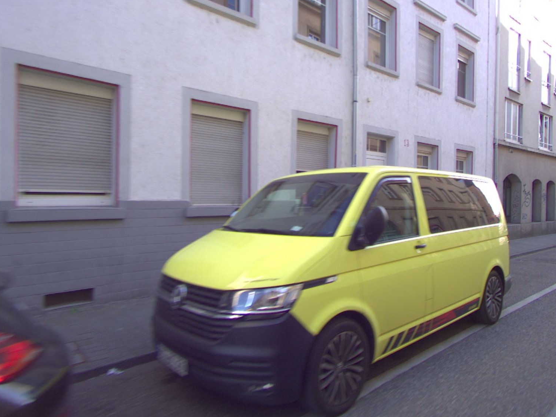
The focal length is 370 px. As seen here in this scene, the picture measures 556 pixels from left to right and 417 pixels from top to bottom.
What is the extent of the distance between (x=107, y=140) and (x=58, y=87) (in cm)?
83

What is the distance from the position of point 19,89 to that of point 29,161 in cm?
85

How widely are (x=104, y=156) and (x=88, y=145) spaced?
24cm

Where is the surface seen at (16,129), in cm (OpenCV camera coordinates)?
(-310, -91, 447)

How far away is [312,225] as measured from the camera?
2962mm

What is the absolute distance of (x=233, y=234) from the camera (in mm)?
3284

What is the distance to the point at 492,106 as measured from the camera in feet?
41.0

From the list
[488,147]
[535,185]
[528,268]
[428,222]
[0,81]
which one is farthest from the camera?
[535,185]

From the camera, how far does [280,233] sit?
3.08 m

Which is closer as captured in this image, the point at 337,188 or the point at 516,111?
the point at 337,188

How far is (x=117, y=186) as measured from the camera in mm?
5125

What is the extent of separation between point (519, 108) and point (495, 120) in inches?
94.5

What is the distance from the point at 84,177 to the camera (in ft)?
16.5

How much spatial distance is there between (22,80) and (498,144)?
13.5 m

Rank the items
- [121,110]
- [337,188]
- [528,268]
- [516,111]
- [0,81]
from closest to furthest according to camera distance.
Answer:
[337,188] → [0,81] → [121,110] → [528,268] → [516,111]

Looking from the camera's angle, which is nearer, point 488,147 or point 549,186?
point 488,147

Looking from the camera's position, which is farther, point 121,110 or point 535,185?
point 535,185

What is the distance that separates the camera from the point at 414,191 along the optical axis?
3.56 metres

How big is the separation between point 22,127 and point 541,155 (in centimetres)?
1792

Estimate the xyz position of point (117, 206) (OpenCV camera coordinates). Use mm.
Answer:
(-2190, -25, 5114)

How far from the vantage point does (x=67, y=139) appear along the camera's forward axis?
16.0 feet

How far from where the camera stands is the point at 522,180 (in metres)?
14.4

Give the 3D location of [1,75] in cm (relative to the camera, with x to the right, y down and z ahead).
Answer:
(-314, -145, 426)
